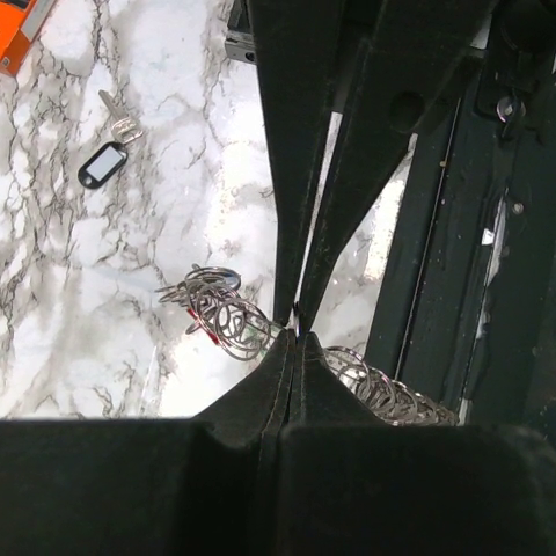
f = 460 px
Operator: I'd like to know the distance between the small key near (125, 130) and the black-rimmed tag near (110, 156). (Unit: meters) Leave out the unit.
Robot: 0.028
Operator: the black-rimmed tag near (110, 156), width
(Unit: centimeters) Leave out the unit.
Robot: 2.4
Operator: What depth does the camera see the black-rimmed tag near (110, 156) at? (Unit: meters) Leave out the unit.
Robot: 0.394
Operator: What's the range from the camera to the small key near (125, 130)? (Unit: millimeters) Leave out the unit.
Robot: 401
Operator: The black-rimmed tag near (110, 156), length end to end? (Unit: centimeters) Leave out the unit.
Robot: 4.7
